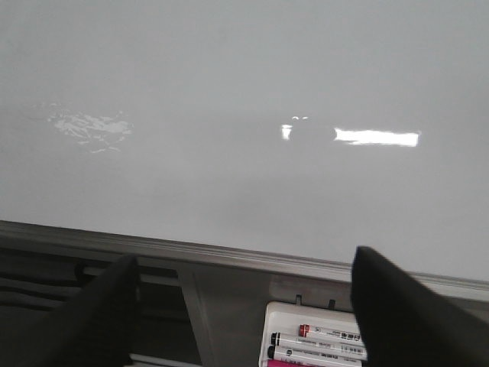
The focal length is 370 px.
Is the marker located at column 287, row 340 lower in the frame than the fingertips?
yes
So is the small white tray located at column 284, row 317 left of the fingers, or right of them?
right
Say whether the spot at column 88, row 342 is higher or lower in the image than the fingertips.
lower
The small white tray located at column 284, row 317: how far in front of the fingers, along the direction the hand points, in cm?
roughly 27.7 cm
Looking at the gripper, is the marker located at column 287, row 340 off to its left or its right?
right
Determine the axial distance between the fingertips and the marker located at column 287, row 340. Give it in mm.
roughly 253 mm
